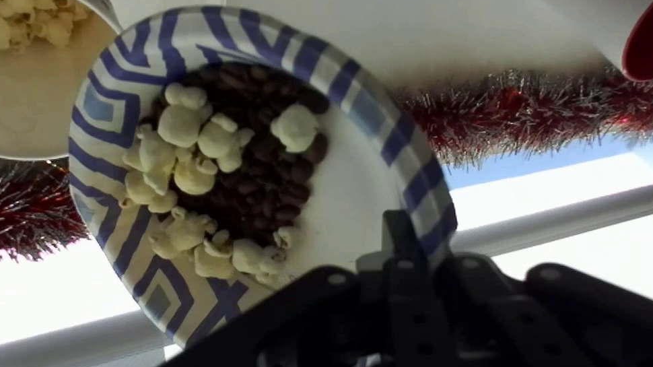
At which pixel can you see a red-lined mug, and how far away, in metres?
(600, 13), 0.349 metres

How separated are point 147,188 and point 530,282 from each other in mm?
152

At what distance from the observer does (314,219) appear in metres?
0.198

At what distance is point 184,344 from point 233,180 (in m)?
0.073

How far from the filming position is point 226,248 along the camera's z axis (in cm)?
21.3

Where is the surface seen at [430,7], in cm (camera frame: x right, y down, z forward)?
(8.3, -14.0, 39.4)

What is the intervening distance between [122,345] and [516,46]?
0.479m

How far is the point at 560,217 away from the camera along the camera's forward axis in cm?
63.9

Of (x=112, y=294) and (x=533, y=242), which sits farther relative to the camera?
(x=533, y=242)

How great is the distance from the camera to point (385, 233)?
0.514 ft

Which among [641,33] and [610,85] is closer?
[641,33]

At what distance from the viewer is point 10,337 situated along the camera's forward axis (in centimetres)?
47.1

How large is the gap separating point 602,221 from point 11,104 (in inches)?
25.73

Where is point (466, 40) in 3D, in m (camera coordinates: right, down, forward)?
(0.121, -0.125, 0.432)

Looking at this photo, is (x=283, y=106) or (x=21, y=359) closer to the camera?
(x=283, y=106)

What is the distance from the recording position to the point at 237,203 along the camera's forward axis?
0.202 metres

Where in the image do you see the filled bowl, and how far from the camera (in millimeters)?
(352, 198), 185 millimeters

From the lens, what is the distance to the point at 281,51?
14.1cm

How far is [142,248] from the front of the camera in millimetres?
214
